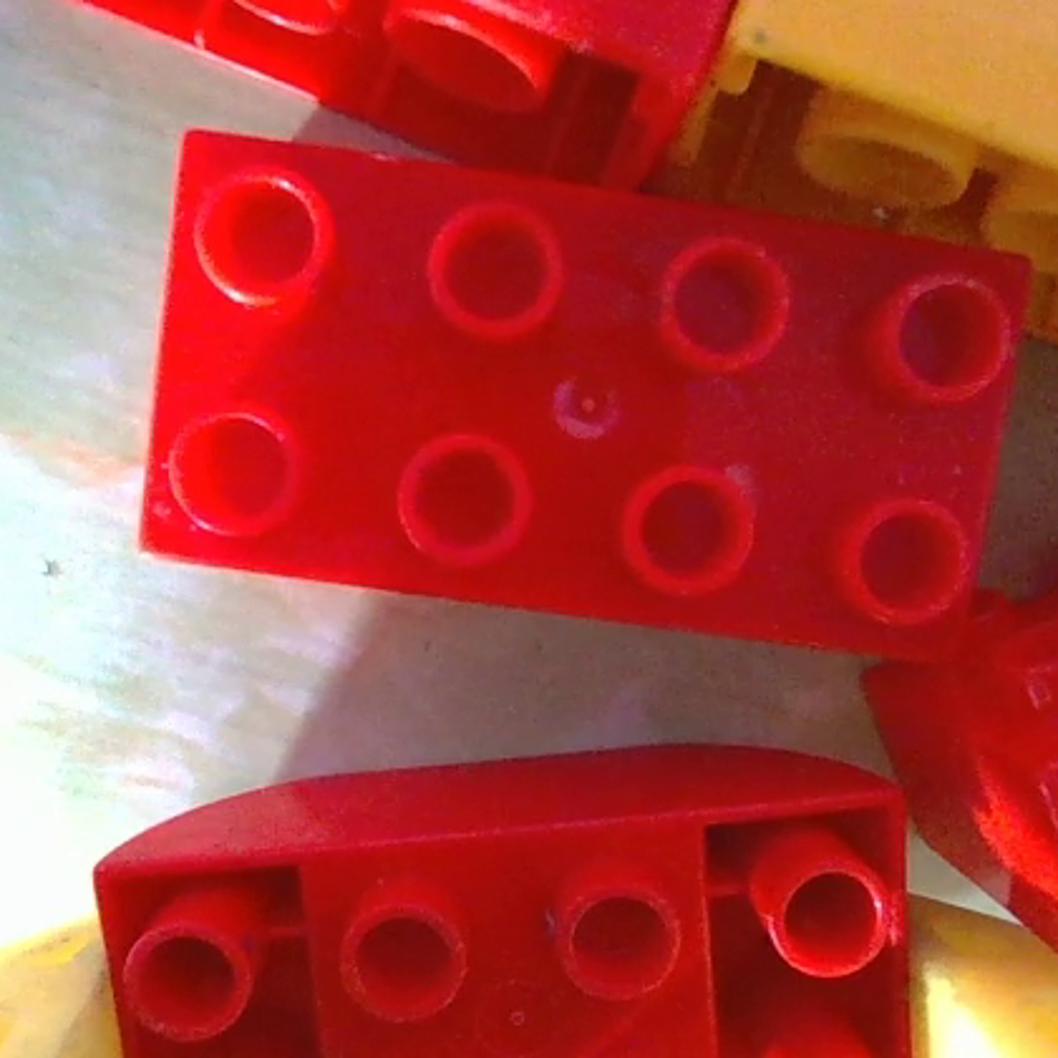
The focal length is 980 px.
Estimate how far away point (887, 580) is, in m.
0.07
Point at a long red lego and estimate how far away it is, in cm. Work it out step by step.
Pixel: (615, 955)
Edge pixels: (112, 957), (905, 957)
Apparent size = 905 - 112 = 793 px
Physical size ≈ 5.9 cm
Depth = focal length · physical size / apparent size = 980 · 5.9 / 793 = 7.3 cm
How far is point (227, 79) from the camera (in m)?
0.09
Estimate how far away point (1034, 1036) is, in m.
0.07
